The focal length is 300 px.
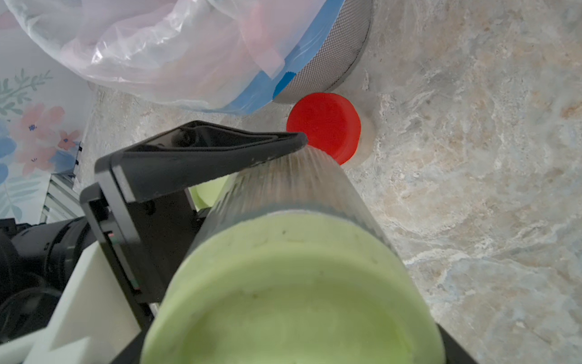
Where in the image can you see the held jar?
(298, 184)

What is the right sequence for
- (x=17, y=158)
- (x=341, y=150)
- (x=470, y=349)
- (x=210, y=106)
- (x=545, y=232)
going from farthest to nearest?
(x=17, y=158), (x=470, y=349), (x=545, y=232), (x=341, y=150), (x=210, y=106)

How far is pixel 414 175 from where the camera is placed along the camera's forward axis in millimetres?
372

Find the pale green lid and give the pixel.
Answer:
(293, 330)

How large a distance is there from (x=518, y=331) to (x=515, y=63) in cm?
27.6

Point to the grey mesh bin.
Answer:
(348,30)

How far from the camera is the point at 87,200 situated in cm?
16.2

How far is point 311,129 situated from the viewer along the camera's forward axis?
0.949 feet

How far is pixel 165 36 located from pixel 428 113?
1.019 ft

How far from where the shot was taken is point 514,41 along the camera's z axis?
12.60 inches

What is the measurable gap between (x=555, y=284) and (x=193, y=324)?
40.2 centimetres

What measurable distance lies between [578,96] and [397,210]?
21.6cm

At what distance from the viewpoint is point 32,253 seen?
19.7 centimetres

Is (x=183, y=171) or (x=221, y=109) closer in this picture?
(x=183, y=171)

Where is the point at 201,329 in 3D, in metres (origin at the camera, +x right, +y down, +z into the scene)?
(-0.020, 0.031, 0.072)

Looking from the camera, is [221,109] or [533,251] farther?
[533,251]

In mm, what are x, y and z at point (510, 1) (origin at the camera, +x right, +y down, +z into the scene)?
(244, -187, 319)

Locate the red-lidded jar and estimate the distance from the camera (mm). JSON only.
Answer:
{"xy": [325, 128], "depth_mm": 285}

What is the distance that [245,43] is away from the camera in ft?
0.598

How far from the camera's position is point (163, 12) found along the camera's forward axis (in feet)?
0.595

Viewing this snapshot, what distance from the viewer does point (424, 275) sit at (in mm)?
374
